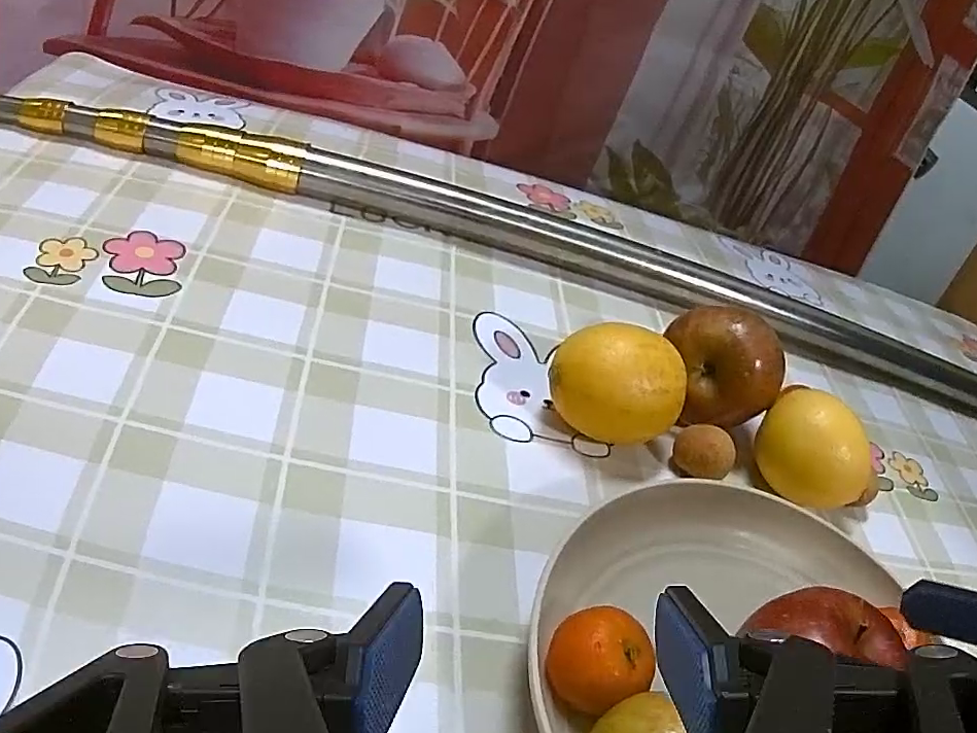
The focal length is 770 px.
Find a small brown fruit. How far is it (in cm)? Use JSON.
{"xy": [705, 451], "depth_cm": 35.1}
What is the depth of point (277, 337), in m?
0.33
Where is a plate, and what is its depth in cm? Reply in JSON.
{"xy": [734, 544], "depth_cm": 32.3}
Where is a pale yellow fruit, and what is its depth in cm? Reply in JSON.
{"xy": [614, 377], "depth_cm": 32.6}
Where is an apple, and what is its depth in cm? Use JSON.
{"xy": [729, 349], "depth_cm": 36.2}
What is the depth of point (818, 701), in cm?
8.2
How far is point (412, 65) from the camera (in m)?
0.69
